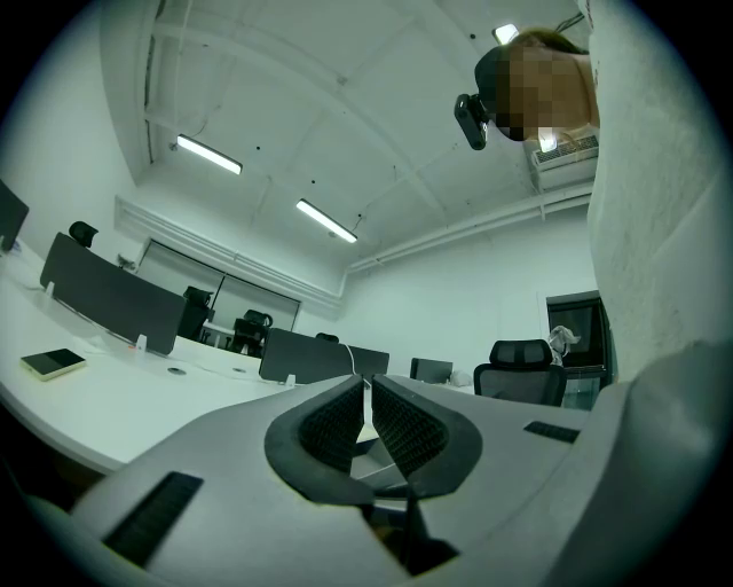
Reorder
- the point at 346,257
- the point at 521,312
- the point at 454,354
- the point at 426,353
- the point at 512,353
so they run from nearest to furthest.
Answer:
the point at 512,353 < the point at 521,312 < the point at 454,354 < the point at 426,353 < the point at 346,257

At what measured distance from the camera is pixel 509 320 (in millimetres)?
1792

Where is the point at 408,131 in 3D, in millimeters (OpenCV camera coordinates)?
(532, -1991, 1674)

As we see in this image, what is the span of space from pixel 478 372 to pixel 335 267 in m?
4.04

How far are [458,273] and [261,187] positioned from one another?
3890mm

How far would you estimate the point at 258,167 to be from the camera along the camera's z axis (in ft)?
7.69

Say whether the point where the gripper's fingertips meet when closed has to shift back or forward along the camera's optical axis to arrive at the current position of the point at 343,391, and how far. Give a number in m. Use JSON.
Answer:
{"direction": "back", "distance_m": 0.025}

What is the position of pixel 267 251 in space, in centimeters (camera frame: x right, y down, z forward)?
(-210.7, -82.5, 336.4)

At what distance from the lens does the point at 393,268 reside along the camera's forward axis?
3.70 m

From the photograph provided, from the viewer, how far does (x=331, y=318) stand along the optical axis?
455.8 centimetres

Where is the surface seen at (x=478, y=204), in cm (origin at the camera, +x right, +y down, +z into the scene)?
(185.7, -141.4, 238.8)

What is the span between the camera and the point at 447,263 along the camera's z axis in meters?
2.78

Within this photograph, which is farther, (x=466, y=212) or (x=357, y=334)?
(x=357, y=334)

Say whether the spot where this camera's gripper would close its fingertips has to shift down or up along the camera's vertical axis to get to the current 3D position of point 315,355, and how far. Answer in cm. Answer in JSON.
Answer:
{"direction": "down", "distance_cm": 27.6}

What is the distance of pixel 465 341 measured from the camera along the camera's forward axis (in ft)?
6.95

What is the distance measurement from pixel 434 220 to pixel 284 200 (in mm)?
2958

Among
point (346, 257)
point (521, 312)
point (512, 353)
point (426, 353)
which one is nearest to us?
point (512, 353)

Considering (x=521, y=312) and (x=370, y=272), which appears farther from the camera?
(x=370, y=272)

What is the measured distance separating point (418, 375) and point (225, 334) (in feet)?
11.17

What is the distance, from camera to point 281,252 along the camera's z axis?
3.57 m

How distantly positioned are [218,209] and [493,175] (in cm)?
489.5

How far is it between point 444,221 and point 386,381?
3321 mm

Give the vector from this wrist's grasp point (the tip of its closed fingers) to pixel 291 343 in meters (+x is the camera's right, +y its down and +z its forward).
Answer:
(-0.353, 0.194, 0.636)

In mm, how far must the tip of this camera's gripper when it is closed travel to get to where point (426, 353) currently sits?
2693

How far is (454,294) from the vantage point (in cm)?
250.2

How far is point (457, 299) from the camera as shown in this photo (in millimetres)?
2424
